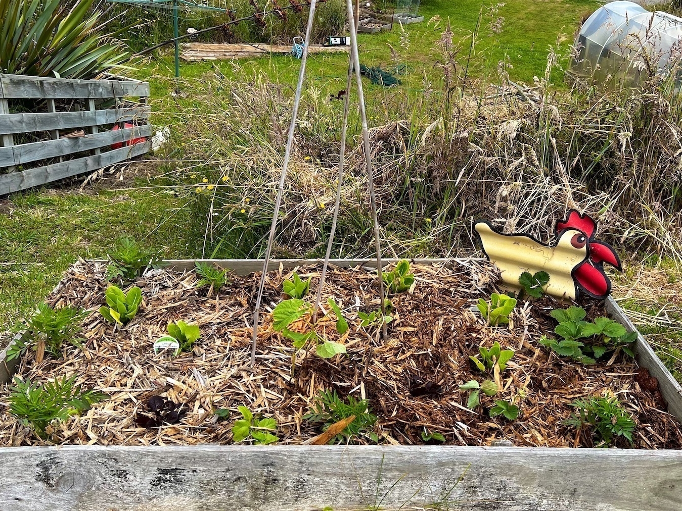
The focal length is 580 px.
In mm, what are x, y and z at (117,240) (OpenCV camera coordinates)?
(-1428, -99, 3773)

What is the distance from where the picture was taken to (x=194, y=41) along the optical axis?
10.2 metres

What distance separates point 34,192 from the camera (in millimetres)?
4435

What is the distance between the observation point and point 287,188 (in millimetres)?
3305

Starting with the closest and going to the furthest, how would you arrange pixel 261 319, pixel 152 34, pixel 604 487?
pixel 604 487 < pixel 261 319 < pixel 152 34

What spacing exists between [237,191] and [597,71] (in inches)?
136

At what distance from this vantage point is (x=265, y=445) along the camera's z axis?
1612 millimetres

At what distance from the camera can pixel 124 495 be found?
5.22ft

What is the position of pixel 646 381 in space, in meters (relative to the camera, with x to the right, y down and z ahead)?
(1.06, 0.44, 1.93)

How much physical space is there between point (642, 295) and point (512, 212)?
85 centimetres

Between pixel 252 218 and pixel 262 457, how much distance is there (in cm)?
193

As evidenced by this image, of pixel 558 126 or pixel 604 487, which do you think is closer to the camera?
pixel 604 487

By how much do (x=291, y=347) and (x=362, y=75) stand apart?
20.8 feet

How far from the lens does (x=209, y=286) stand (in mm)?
2518

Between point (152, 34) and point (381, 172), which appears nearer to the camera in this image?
point (381, 172)

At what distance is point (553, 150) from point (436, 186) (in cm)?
80

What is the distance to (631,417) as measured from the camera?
1771mm

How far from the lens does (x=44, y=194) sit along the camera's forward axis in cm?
444

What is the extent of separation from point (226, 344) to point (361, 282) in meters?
0.67

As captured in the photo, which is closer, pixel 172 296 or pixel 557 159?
pixel 172 296

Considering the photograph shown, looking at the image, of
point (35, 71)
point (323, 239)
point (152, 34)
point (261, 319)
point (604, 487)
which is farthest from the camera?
point (152, 34)

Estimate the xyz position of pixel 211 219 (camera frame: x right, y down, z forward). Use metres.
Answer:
(-0.75, -0.21, 3.42)

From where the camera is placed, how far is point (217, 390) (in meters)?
1.93
